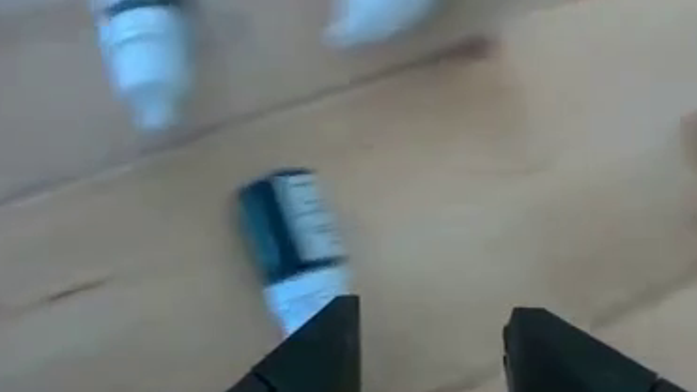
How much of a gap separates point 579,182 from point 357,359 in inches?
4.05

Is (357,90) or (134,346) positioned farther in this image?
(357,90)

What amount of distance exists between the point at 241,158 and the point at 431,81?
5.5 cm

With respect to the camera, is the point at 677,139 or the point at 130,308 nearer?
the point at 130,308

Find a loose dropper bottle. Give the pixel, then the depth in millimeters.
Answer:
(288, 242), 133 millimeters

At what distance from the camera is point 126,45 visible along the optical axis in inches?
5.55

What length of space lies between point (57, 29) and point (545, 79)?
12.9 centimetres

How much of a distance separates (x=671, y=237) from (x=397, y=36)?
0.094 metres

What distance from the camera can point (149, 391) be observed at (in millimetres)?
138

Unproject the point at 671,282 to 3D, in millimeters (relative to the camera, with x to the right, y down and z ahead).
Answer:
(89, 24, 160)

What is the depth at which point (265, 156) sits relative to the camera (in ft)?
0.508

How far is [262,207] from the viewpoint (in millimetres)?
136

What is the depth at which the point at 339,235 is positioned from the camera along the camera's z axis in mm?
152

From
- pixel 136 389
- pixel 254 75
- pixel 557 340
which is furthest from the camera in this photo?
pixel 254 75

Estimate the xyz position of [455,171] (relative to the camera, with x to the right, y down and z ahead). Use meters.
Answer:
(0.029, -0.006, 0.160)

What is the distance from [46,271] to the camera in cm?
14.2

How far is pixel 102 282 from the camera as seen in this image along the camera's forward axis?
14.3cm

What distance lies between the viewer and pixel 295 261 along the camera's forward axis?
0.132m
